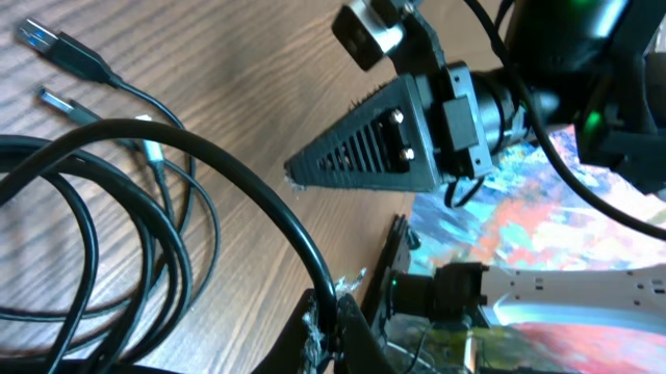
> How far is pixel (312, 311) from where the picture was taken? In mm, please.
The z-distance from the camera to pixel (312, 311) is 78 millimeters.
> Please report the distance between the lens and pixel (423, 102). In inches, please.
Seen from the camera, pixel (423, 102) lies at a depth of 7.1 inches.
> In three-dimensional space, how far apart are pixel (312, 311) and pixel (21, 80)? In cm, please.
The direct distance between pixel (312, 311) and pixel (21, 80) works out to 19.5 centimeters.
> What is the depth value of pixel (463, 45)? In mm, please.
From the lens, pixel (463, 45) is about 782 millimeters away.
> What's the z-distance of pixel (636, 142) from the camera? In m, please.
The depth of pixel (636, 142) is 0.198 meters.
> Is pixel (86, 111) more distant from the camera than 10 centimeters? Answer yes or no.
Yes
